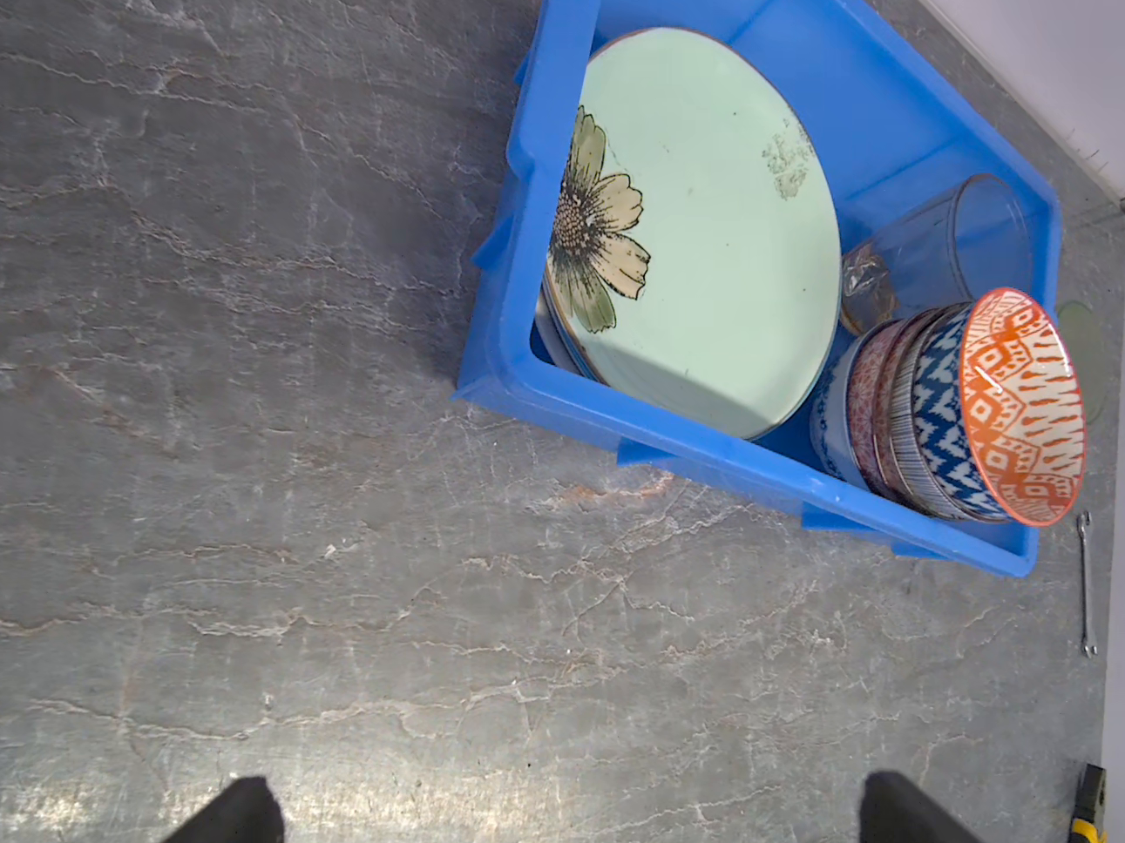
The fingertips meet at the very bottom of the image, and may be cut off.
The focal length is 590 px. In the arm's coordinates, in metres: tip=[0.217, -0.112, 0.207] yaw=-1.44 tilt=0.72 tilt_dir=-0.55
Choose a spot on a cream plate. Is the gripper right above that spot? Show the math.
Cream plate: pixel (694, 266)
Where the gripper would land: (338, 630)
Error right in the picture ≈ 0.174 m
Error up in the picture ≈ 0.175 m
Picture right, in the arm's axes = (cos(yaw), sin(yaw)) = (cos(-1.44), sin(-1.44)) = (0.130, -0.991)
Picture up, in the arm's axes = (-sin(yaw), cos(yaw)) = (0.991, 0.130)
Move = error right × picture right + error up × picture up = 0.174 × (0.130, -0.991) + 0.175 × (0.991, 0.130) = (0.196, -0.150) m
New position = tip + move = (0.217, -0.112) + (0.196, -0.150) = (0.413, -0.262) m
Length of the move = √(0.196² + (-0.150)²) = 0.247 m
Lined up (within 0.02 m)? 0.247 ≥ 0.02, so no
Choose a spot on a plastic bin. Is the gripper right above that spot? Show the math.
Plastic bin: pixel (897, 132)
Where the gripper would land: (338, 630)
Error right in the picture ≈ 0.305 m
Error up in the picture ≈ 0.265 m
Picture right, in the arm's axes = (cos(yaw), sin(yaw)) = (cos(-1.44), sin(-1.44)) = (0.130, -0.991)
Picture up, in the arm's axes = (-sin(yaw), cos(yaw)) = (0.991, 0.130)
Move = error right × picture right + error up × picture up = 0.305 × (0.130, -0.991) + 0.265 × (0.991, 0.130) = (0.302, -0.268) m
New position = tip + move = (0.217, -0.112) + (0.302, -0.268) = (0.519, -0.380) m
Length of the move = √(0.302² + (-0.268)²) = 0.404 m
Lined up (within 0.02 m)? 0.404 ≥ 0.02, so no
